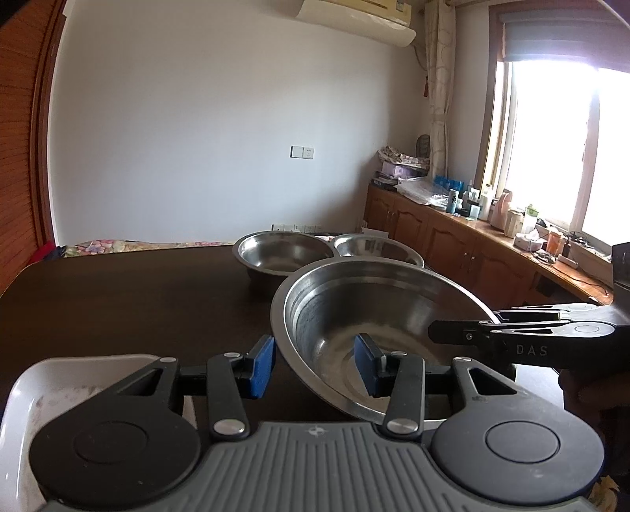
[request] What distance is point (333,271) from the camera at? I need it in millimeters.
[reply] Estimated at 216 mm.
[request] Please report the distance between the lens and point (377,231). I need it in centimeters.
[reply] Approximately 207.9 cm.
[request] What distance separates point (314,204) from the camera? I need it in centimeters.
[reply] Somewhere near 218.2 cm.
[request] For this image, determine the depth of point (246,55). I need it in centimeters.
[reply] About 153.2 cm.
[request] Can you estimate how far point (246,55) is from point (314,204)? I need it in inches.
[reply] The distance is about 48.7 in.
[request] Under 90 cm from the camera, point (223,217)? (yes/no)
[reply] No
